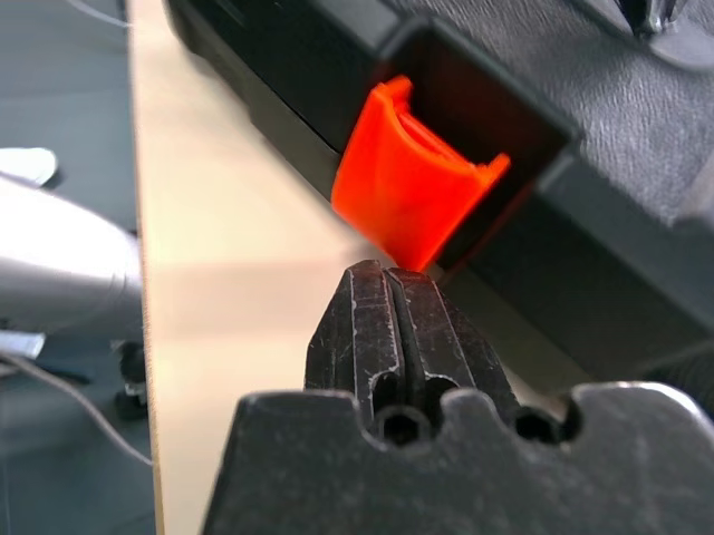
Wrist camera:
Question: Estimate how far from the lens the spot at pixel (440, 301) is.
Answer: 3.1 inches

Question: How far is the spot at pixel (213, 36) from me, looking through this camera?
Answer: 4.8 inches

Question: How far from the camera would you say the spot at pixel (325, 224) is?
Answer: 4.8 inches

